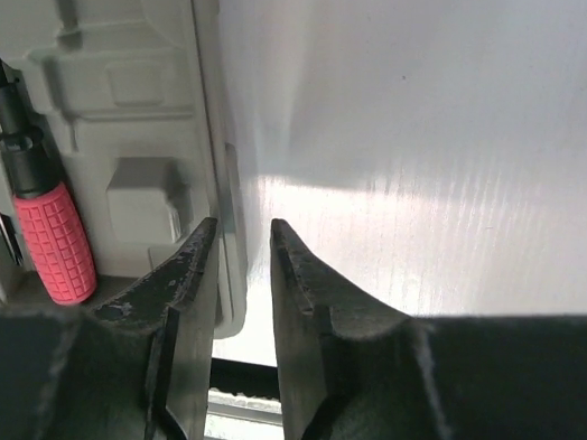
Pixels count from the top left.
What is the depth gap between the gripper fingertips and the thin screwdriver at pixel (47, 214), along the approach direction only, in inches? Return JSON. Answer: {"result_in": 0.5}
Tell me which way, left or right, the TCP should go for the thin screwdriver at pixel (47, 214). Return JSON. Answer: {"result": "left"}
